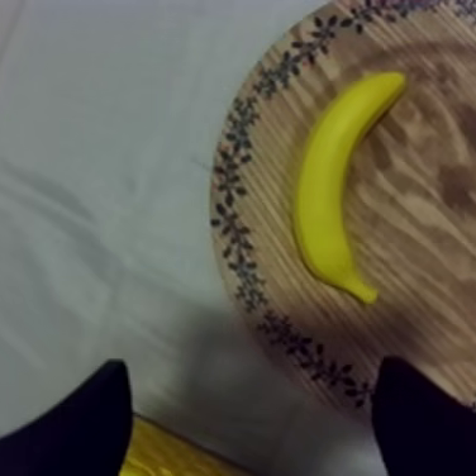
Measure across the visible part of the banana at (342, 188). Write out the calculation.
Real span ≈ 14.6 cm
Edges: (330, 285), (357, 79)
Span in pixels = √((357 - 330)² + (285 - 79)²) = 208 px
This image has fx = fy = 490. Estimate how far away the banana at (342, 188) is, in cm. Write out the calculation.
Depth = focal length × real span / span in pixels = 490 × 14.6 / 208 = 34.4 cm
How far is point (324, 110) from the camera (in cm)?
32.8
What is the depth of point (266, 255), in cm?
36.0
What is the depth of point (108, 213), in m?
0.414
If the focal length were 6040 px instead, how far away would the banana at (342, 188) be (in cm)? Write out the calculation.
Depth = focal length × real span / span in pixels = 6040 × 14.6 / 208 = 424.0 cm
